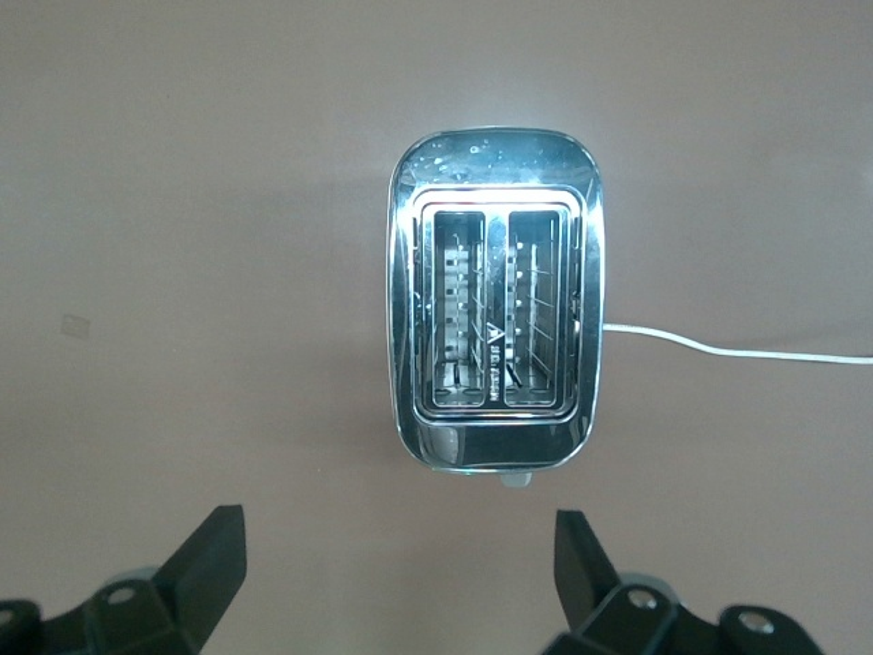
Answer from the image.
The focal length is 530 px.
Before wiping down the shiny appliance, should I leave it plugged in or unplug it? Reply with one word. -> Unplug
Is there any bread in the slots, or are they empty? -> They're empty
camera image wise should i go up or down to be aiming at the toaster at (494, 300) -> Up
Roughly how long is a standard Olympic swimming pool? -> 50 metres
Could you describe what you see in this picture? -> A shiny metal two-slot toaster is seen from above on a plain beige surface, with a white cord running off to the right. Two dark gripper fingers reach in from the bottom corners, and there is a faint square mark on the surface at the left.
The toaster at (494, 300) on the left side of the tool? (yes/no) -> No
